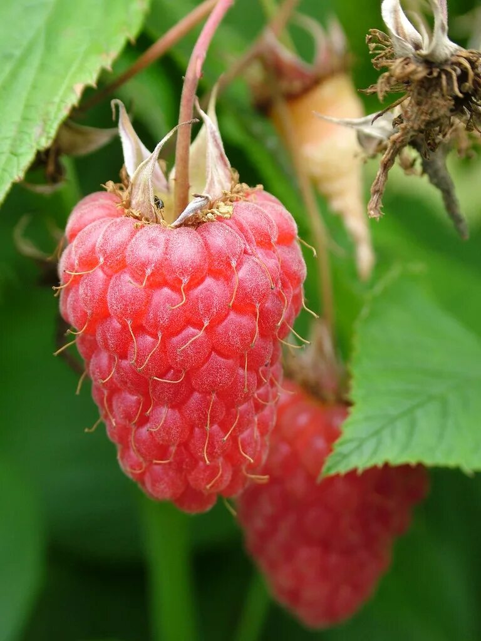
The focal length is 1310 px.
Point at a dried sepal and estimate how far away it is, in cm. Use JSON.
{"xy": [214, 156], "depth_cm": 10.8}
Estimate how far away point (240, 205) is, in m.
0.11
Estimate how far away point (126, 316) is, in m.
0.10
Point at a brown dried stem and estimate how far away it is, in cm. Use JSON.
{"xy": [443, 184], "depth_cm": 11.6}
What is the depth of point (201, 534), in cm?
17.3
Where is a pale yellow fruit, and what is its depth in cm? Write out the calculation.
Location: (335, 156)
Endpoints: (315, 84), (367, 276)
Span in pixels = sqrt((367 - 315)^2 + (276 - 84)^2) = 199 px
True span ≈ 2.2 cm
Distance = focal length * true span / span in pixels = 1310 * 2.2 / 199 = 14.5 cm
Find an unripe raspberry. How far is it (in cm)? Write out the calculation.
Location: (185, 337)
Endpoints: (175, 230), (200, 509)
Span in pixels = sqrt((200 - 175)^2 + (509 - 230)^2) = 280 px
True span ≈ 2.3 cm
Distance = focal length * true span / span in pixels = 1310 * 2.3 / 280 = 10.8 cm
